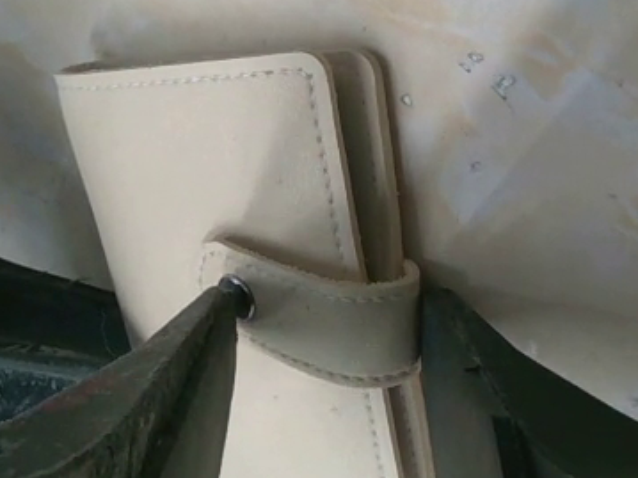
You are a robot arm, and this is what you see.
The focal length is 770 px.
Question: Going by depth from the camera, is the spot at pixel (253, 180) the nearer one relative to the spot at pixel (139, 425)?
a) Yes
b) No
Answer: b) No

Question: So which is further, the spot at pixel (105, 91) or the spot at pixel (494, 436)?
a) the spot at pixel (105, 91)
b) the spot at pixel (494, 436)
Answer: a) the spot at pixel (105, 91)

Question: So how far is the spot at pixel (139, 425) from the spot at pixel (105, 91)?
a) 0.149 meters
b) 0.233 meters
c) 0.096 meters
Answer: c) 0.096 meters

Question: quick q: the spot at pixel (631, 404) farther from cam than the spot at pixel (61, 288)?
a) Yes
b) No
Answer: b) No

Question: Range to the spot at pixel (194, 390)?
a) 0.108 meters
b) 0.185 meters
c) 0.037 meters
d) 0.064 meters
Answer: a) 0.108 meters

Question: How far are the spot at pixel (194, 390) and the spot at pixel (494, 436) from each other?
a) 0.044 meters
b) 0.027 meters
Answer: a) 0.044 meters

